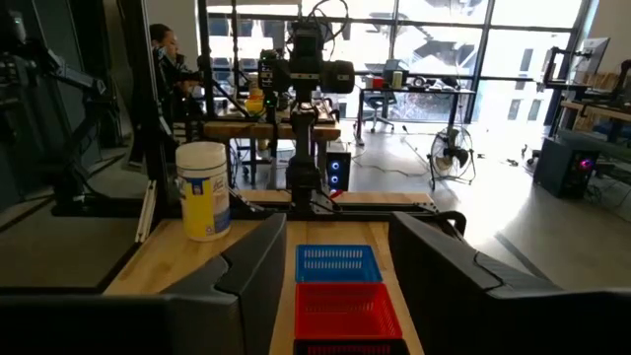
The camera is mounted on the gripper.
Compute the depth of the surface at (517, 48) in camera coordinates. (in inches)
Approximately 172.2 in
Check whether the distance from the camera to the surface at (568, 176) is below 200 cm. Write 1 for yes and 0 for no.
0
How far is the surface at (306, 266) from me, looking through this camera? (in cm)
Approximately 64.9 cm
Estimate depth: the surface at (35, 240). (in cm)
Approximately 201.5 cm
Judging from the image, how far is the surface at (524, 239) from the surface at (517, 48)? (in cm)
Approximately 328.4 cm
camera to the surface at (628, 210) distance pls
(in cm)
Approximately 261.4 cm
